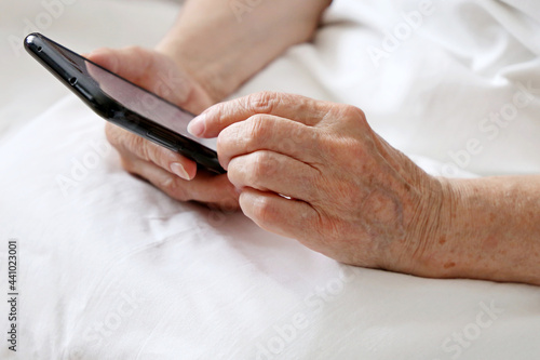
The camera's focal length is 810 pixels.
> Can you tell how far the black smartphone at pixel column 124, row 102 is from the camera (inches)? Format: JSON
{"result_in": 19.2}
